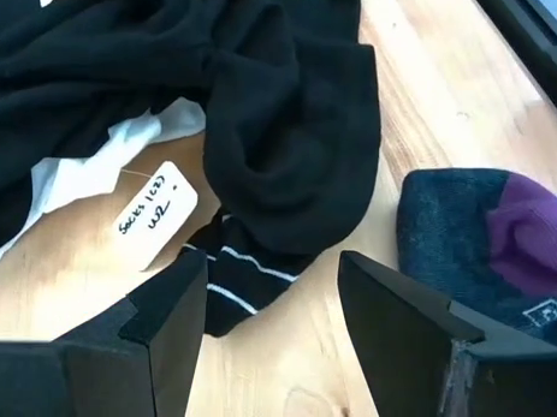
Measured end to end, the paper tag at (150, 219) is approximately 0.052 meters.
